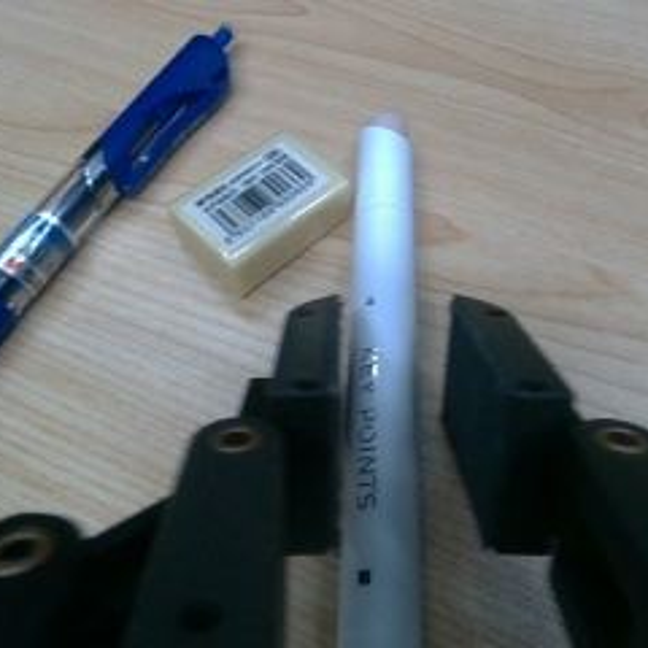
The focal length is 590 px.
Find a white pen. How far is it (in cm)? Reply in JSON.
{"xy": [379, 614], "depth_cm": 8.4}
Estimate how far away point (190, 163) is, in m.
0.14
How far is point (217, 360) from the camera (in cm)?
11.6
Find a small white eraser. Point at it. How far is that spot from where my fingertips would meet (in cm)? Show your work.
Where the fingertips would meet: pixel (383, 357), depth ≈ 11.2 cm
Small white eraser: pixel (260, 211), depth ≈ 11.9 cm
Forward = object depth - fingertip depth = 11.9 - 11.2 = 0.7 cm
Right of the fingertips ≈ -2.4 cm
Down from the fingertips ≈ -2.9 cm
Straight-line distance = √(forward² + right² + down²) = √(0.7² + (-2.4)² + (-2.9)²) = 3.8 cm
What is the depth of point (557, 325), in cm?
12.0
